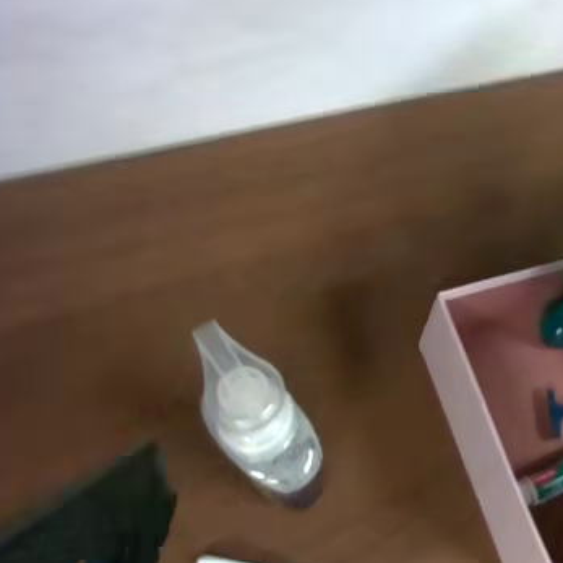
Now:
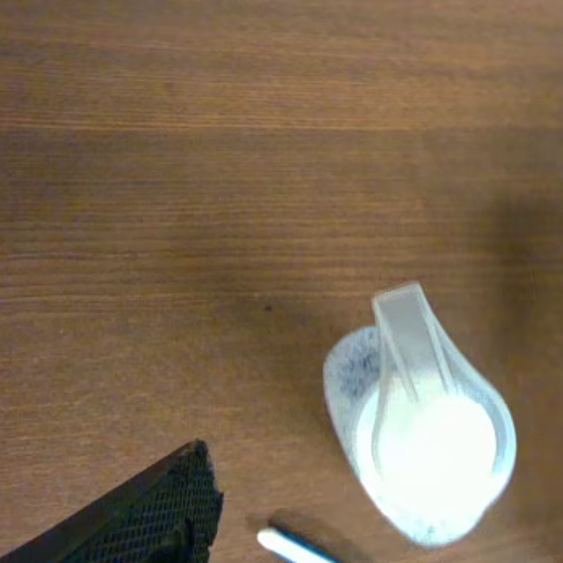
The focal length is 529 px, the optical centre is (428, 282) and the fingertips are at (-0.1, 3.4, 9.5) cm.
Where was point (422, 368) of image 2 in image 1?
[230, 366]
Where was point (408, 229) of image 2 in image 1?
[267, 325]
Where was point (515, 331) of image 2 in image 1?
[358, 371]
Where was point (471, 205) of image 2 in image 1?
[308, 297]
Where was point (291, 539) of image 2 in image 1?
[223, 559]
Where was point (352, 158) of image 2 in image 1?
[219, 287]
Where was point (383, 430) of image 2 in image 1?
[219, 404]
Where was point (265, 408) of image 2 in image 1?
[188, 476]
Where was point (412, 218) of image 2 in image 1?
[269, 316]
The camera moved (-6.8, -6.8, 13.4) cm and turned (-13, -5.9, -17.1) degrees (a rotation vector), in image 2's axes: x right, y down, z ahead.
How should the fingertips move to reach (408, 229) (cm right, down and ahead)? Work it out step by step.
In image 1: (267, 325)
Lens distortion: small
Without the rotation = (267, 325) rotated by (13, 5.9, 17.1) degrees = (335, 165)
Shift in x = 335 - 408 = -73 px
Pixels from centre = 335 - 428 = -93 px
Depth = (focal length * move right - pixels from centre * move ahead) / shift = (529 * (-6.8) - (-93) * 13.4) / (-73) = (-3597.2 - (-1246.2)) / (-73) = -2351 / (-73) = 32.2 cm
Right of the camera = (x - centre x) * depth / focal length = (408 - 428) * 32.2 / 529 = -1.2 cm
Down from the camera = (y - centre y) * depth / focal length = (229 - 282) * 32.2 / 529 = -3.2 cm
From the fingertips = (right, down, depth) - fingertips = (-1.2, -3.2, 32.2) - (-0.1, 3.4, 9.5) = (-1.1, -6.6, 22.7) cm
Between the fingers? no
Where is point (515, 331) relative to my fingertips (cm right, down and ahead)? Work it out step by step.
In image 1: (358, 371)
Lens distortion: small
Without the rotation = (358, 371) rotated by (13, 5.9, 17.1) degrees = (408, 235)
Shift in x = 408 - 515 = -107 px
Pixels from centre = 408 - 428 = -20 px
Depth = (focal length * move right - pixels from centre * move ahead) / shift = (529 * (-6.8) - (-20) * 13.4) / (-107) = (-3597.2 - (-268)) / (-107) = -3329.2 / (-107) = 31.1 cm
Right of the camera = (x - centre x) * depth / focal length = (515 - 428) * 31.1 / 529 = 5.1 cm
Down from the camera = (y - centre y) * depth / focal length = (331 - 282) * 31.1 / 529 = 2.9 cm
From the fingertips = (right, down, depth) - fingertips = (5.1, 2.9, 31.1) - (-0.1, 3.4, 9.5) = (5.2, -0.5, 21.6) cm
Between the fingers? no
